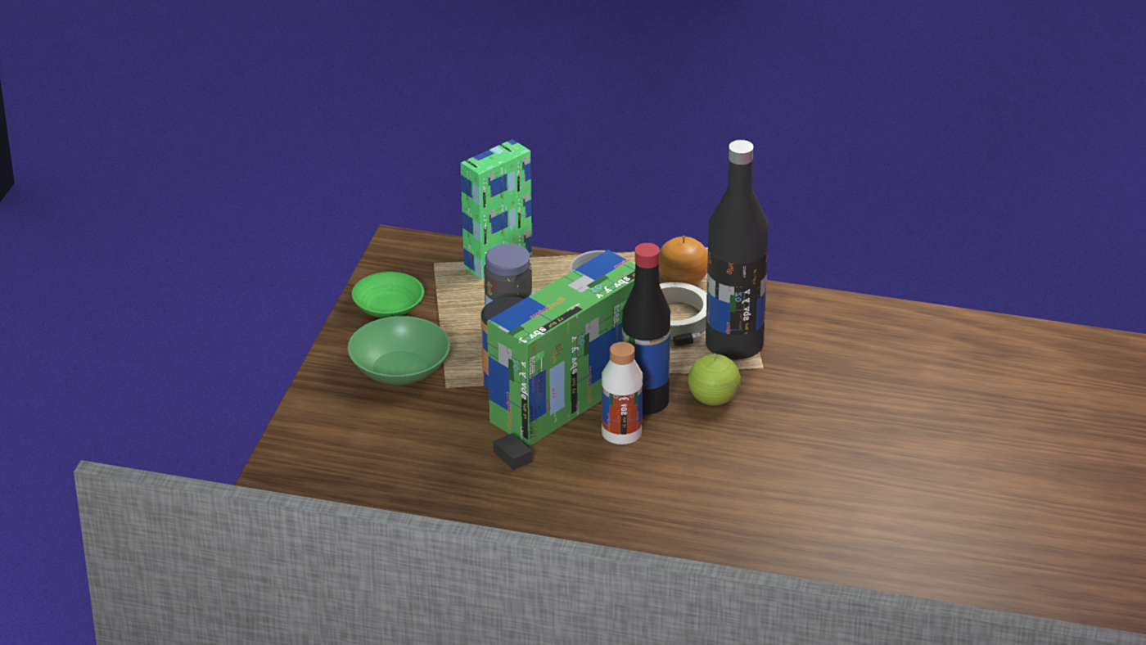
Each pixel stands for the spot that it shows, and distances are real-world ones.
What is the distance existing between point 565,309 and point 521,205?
34.8cm

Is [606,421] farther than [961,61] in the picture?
No

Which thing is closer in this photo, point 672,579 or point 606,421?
point 672,579

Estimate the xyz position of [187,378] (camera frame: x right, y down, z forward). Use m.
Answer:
(-0.697, 0.101, 5.357)

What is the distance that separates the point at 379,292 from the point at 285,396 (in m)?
0.245

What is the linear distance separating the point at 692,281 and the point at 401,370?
413mm

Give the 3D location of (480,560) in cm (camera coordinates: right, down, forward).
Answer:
(-9.5, 24.5, 304.6)

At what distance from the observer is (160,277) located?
5.616 metres

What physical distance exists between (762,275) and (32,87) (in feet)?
9.217

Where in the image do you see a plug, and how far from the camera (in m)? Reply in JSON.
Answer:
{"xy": [686, 339], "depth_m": 3.840}

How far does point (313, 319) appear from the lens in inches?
216.67

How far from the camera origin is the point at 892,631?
2.960 metres

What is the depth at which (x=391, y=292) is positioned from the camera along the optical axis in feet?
12.928

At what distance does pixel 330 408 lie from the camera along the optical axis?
374.3cm

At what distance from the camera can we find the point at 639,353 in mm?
3676

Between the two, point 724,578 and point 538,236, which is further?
point 538,236

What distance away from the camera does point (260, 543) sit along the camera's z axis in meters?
3.111

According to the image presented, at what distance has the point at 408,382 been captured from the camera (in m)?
3.754
